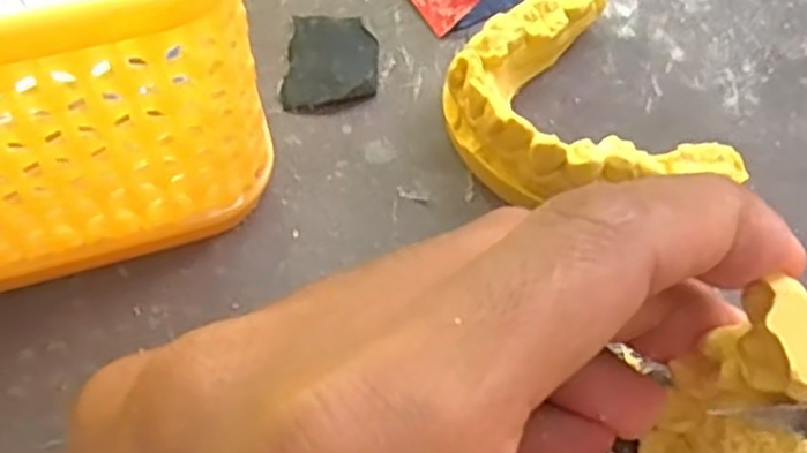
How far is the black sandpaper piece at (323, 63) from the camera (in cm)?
19.5
